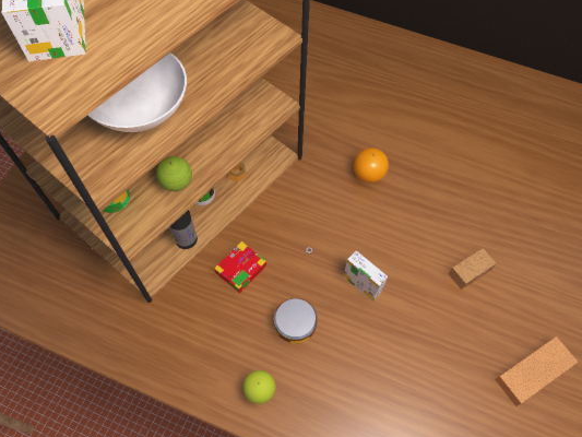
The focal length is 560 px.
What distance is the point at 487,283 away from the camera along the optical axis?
114.8cm

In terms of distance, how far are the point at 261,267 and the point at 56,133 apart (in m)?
0.56

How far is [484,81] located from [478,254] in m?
0.51

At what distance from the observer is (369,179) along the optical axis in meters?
1.23

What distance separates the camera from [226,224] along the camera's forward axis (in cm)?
120.1

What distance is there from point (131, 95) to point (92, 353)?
1.644 ft

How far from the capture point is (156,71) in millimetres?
913

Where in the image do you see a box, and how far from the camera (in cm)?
(472,269), 112.5 cm

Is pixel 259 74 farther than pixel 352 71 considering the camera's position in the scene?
No

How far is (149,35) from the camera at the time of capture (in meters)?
0.74

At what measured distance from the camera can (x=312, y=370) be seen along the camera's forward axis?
105.6cm

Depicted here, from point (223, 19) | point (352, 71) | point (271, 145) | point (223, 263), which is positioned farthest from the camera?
point (352, 71)

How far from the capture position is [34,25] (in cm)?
66.9

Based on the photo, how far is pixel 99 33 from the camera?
0.74 meters

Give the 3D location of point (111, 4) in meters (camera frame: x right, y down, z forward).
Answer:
(-0.240, -0.286, 0.763)

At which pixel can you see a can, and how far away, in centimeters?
[295, 320], 106.8 centimeters

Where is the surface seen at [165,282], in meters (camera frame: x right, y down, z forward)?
(-0.256, 0.131, 1.134)

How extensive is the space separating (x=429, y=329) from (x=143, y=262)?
598mm

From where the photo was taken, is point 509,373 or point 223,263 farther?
point 223,263
